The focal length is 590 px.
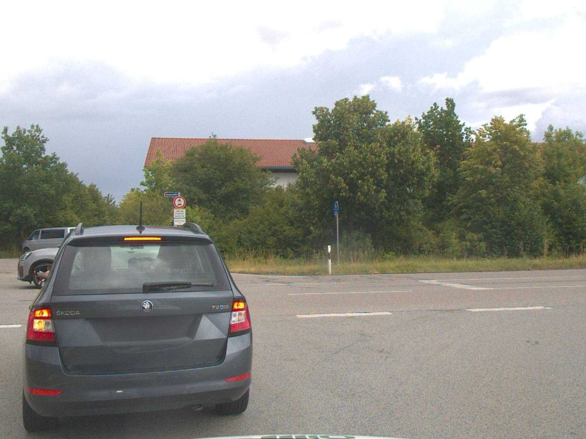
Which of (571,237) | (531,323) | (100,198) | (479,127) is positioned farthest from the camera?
(100,198)

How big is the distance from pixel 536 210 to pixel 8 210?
33911 mm

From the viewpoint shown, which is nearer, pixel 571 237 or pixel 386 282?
pixel 386 282

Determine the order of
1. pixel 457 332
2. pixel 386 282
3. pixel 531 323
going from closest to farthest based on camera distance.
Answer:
pixel 457 332 < pixel 531 323 < pixel 386 282

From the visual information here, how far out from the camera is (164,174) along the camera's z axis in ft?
148

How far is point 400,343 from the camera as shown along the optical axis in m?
7.49

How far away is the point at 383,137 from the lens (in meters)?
30.4

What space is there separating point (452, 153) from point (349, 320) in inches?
1261

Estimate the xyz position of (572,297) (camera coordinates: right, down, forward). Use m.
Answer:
(5.63, 1.50, 12.09)

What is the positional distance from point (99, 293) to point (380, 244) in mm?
30459

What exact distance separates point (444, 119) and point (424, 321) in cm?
3076

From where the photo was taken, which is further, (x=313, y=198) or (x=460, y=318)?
(x=313, y=198)

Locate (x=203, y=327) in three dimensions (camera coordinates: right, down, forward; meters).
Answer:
(-0.61, 0.70, 3.99)

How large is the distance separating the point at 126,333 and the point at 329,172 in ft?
85.5

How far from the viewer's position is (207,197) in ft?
116

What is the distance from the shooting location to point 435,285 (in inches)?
610

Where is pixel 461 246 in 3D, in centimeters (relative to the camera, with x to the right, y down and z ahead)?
(883, 132, 3123)

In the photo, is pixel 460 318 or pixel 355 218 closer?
pixel 460 318

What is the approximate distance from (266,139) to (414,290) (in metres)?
46.4

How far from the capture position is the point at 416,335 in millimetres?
8012

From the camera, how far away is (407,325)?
28.9 feet

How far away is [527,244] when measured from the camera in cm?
3054

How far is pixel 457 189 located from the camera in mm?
37829
